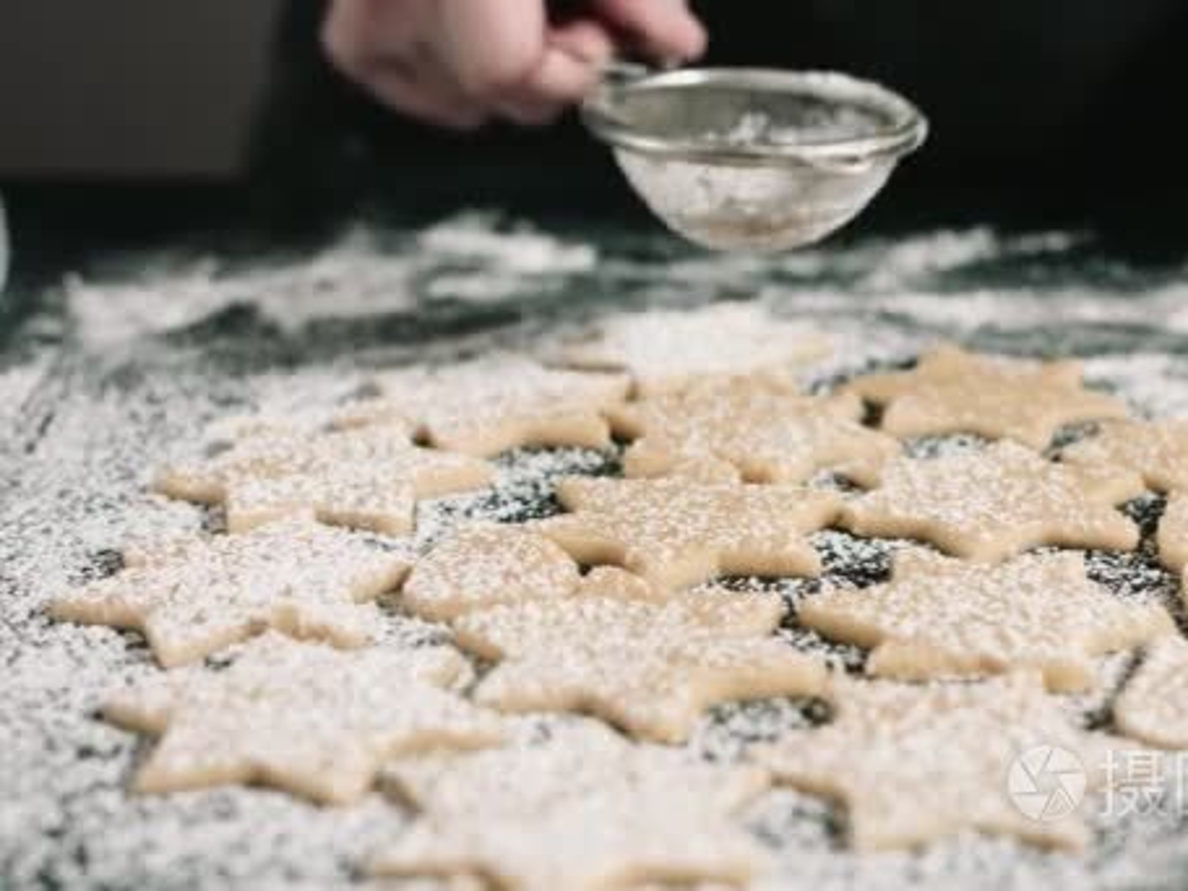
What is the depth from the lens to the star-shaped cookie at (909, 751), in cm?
62.5
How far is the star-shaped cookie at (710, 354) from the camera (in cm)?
82.2
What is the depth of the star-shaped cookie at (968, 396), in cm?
78.9
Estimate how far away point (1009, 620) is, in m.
0.672
